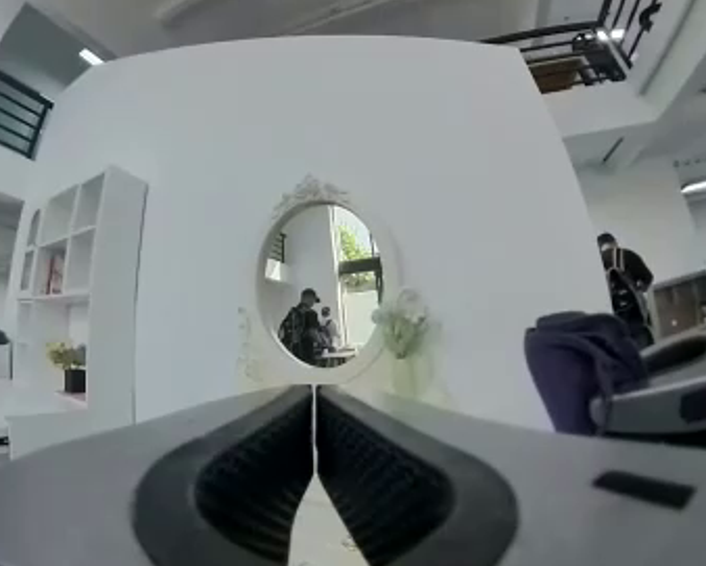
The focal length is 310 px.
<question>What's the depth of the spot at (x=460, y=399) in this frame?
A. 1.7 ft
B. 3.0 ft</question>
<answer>B. 3.0 ft</answer>
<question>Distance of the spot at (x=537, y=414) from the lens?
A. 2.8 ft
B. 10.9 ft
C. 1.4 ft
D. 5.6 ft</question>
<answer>A. 2.8 ft</answer>
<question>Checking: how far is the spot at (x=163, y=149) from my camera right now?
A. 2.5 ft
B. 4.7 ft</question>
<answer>B. 4.7 ft</answer>
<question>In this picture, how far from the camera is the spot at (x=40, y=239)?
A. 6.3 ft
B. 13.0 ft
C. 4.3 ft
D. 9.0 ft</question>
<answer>C. 4.3 ft</answer>
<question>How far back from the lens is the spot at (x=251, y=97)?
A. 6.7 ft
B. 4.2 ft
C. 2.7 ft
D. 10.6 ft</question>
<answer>B. 4.2 ft</answer>
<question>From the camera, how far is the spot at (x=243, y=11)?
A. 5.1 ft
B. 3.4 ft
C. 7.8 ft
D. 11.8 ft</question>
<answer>D. 11.8 ft</answer>
